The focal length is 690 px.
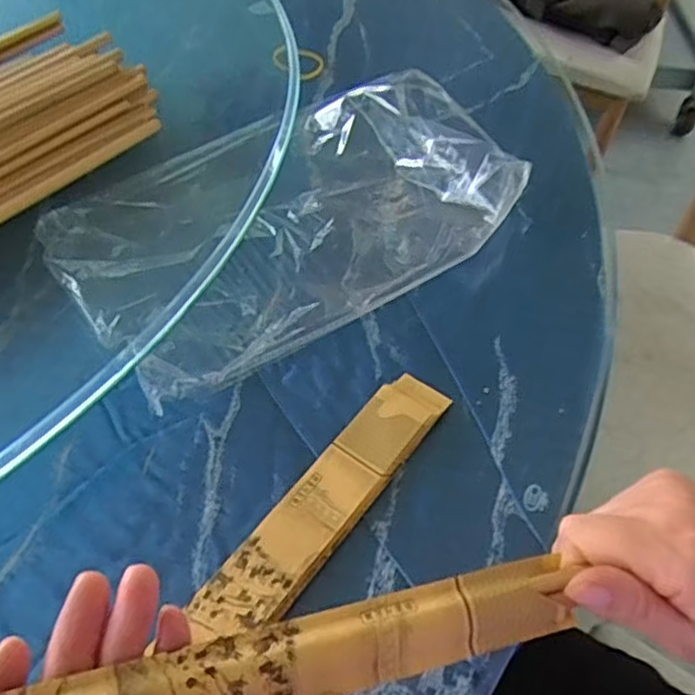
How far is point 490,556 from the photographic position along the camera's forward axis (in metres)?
0.325

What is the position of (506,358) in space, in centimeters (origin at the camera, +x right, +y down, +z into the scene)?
(9.1, 0.6, 39.6)

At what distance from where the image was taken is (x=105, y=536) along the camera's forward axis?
32.2cm

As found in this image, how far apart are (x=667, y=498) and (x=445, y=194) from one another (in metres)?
0.242

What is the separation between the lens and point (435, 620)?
24.4cm

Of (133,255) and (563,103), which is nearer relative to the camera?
(133,255)

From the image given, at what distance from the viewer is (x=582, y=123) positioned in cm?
56.3

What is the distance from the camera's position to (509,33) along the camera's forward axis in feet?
2.091

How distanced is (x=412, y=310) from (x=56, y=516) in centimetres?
22.2

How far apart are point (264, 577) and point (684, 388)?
63.1 centimetres

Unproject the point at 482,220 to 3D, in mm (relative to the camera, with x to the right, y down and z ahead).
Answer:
(87, -81, 444)

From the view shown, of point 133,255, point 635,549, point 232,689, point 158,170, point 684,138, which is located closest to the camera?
point 232,689

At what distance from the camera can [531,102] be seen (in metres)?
0.575

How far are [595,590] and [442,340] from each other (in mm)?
183

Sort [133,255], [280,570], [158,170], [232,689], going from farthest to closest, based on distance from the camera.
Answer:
[158,170], [133,255], [280,570], [232,689]

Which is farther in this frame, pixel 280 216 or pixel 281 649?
pixel 280 216

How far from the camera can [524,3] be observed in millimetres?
1341

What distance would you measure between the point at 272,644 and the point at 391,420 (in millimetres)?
152

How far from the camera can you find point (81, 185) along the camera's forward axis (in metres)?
0.451

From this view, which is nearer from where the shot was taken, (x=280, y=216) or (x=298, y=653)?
(x=298, y=653)

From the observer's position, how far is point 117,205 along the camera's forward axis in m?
0.442

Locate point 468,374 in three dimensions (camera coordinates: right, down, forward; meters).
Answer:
(0.068, 0.015, 0.388)

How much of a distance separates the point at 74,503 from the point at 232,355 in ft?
0.367
